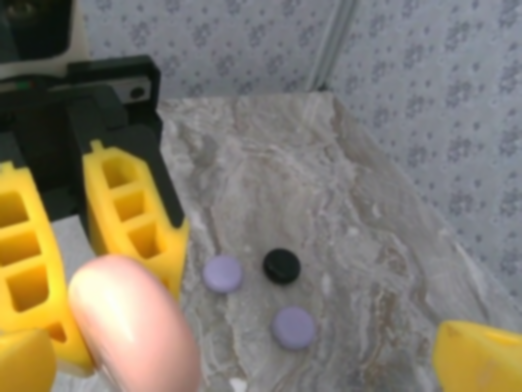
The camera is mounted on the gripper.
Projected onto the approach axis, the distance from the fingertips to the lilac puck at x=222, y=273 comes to 320 mm.
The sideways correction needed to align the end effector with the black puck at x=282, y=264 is 55 mm to the right.
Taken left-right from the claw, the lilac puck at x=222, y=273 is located 20 mm to the left.
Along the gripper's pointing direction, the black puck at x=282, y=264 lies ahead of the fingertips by 344 mm.
